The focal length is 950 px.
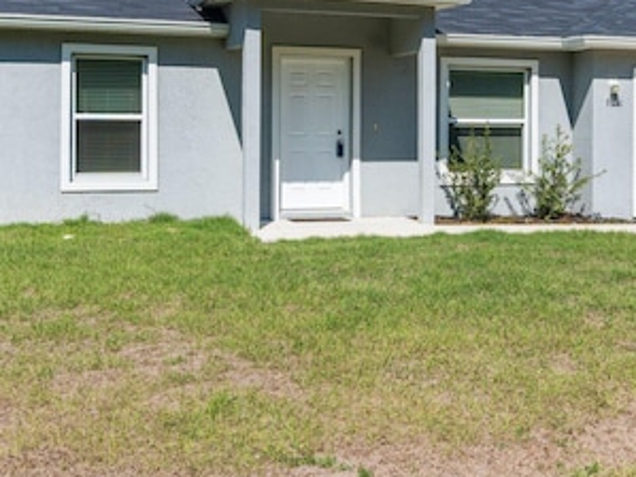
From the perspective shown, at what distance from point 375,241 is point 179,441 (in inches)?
230

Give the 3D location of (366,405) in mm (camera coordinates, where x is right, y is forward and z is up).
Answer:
(248, 4753, -814)

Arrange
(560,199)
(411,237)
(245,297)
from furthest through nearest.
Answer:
(560,199)
(411,237)
(245,297)

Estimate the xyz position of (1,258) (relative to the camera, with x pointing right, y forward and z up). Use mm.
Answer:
(-2869, 9192, -162)

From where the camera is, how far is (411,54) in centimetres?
1179

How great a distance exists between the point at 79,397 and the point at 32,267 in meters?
3.90

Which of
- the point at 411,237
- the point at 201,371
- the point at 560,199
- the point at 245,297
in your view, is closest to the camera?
the point at 201,371

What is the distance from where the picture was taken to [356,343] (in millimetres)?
5821

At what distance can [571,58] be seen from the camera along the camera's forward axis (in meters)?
12.5

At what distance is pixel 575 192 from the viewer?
1229 centimetres

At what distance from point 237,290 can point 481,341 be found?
238 cm

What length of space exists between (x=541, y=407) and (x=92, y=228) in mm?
7478

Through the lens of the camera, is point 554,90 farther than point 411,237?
Yes

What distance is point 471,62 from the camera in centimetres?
1216

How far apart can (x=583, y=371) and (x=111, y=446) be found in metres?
2.47

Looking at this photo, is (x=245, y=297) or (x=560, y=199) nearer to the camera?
(x=245, y=297)

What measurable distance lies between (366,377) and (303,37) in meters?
7.48

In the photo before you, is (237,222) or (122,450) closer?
(122,450)

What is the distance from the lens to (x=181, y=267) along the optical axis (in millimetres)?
8607

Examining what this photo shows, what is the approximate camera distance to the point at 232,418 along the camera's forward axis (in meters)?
4.67

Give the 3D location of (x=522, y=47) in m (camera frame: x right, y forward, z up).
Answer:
(2.68, 12.14, 2.50)

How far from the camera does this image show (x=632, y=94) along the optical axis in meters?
12.1

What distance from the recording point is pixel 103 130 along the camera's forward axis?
38.1 feet
